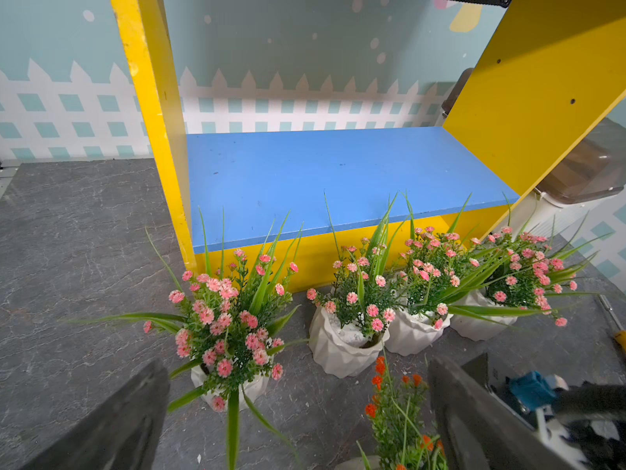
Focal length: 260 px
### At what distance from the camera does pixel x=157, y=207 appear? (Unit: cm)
45.7

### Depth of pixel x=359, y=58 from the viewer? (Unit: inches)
23.1

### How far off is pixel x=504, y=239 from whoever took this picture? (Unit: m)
0.362

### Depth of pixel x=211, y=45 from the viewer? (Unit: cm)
47.3

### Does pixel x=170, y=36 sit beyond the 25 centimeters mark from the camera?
Yep.

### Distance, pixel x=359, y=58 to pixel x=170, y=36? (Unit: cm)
38.6

